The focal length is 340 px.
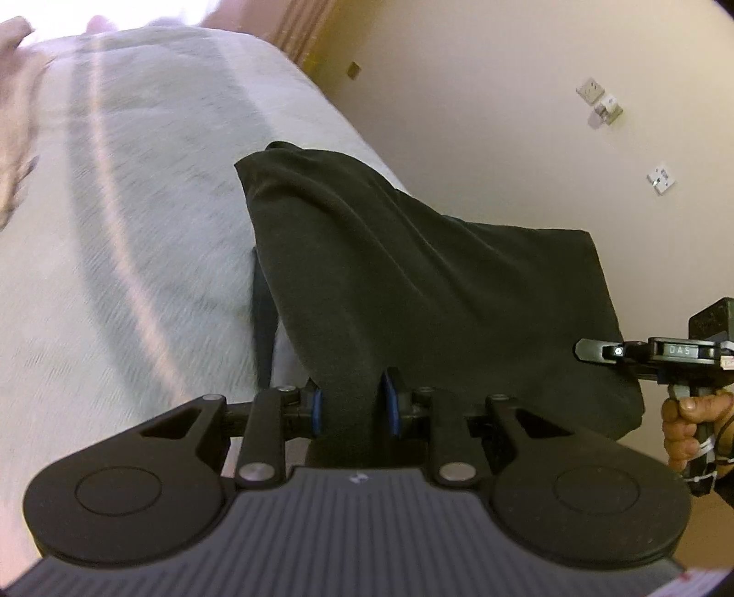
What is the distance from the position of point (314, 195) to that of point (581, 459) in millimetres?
162

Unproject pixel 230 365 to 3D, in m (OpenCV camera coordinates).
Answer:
(-0.154, 0.067, 0.361)

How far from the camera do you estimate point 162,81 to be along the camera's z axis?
0.514m

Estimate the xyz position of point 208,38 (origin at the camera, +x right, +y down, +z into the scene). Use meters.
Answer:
(-0.452, -0.762, 0.668)

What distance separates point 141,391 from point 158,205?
0.264 metres

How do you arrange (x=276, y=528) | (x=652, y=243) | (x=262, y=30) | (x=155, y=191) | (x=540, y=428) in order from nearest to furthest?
(x=276, y=528) → (x=540, y=428) → (x=155, y=191) → (x=652, y=243) → (x=262, y=30)

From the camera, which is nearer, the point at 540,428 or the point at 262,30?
the point at 540,428

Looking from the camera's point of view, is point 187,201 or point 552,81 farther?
point 552,81

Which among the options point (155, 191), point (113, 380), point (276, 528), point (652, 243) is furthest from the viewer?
point (652, 243)

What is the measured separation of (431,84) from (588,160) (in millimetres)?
866

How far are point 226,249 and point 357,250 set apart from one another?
1.047 ft

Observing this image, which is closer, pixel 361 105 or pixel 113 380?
pixel 113 380

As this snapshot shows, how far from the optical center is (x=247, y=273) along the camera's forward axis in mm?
429

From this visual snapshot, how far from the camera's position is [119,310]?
318mm

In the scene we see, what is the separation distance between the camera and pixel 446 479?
0.062 m

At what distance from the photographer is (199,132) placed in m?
0.505

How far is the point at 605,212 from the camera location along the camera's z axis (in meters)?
1.085

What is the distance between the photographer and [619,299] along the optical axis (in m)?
1.115

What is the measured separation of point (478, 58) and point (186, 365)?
66.75 inches

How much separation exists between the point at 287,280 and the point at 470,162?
5.114 ft

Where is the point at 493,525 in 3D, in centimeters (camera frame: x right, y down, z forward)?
(2.2, 3.9, 4.9)

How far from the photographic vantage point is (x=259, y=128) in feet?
1.900

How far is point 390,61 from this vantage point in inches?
61.18
